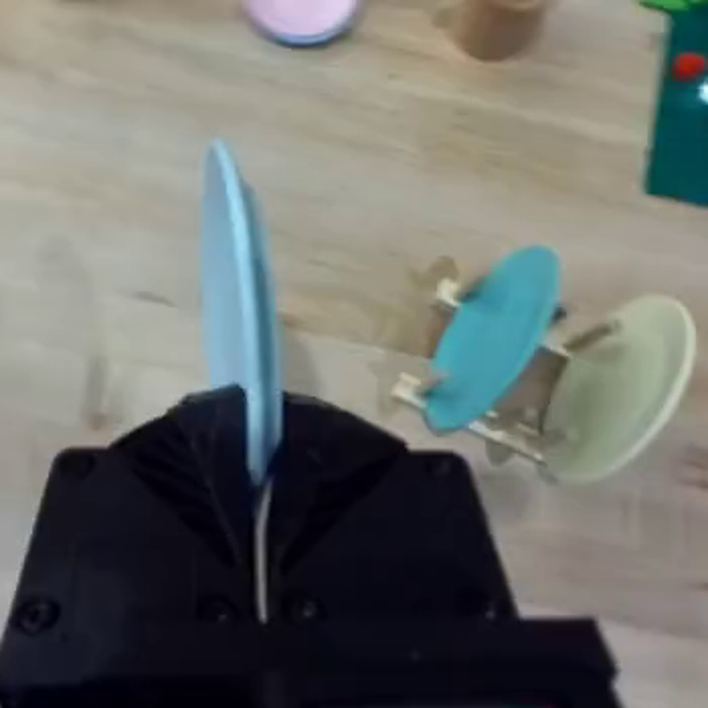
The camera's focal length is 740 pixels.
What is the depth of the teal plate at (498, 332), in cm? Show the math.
Real size ~ 11.4 cm
Edges: (445, 430), (537, 245)
Size in the image = sqrt((537 - 445)**2 + (430 - 245)**2) = 207 px
Distance = focal length * real size / size in the image = 740 * 11.4 / 207 = 40.8 cm
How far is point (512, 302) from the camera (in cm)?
40.1
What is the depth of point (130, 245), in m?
0.486
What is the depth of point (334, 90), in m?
0.513
